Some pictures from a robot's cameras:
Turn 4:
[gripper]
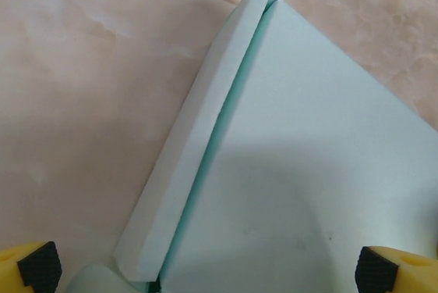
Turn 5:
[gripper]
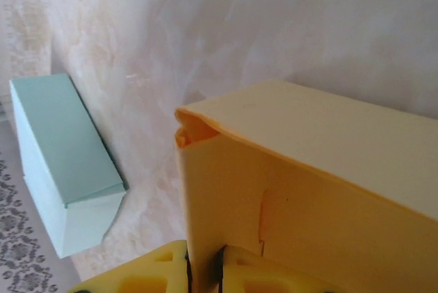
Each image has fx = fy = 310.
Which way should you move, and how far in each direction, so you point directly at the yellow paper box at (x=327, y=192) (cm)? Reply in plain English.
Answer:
Correction is 3.3 cm to the right and 2.3 cm up.
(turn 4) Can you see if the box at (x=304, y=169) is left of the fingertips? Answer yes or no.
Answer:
No.
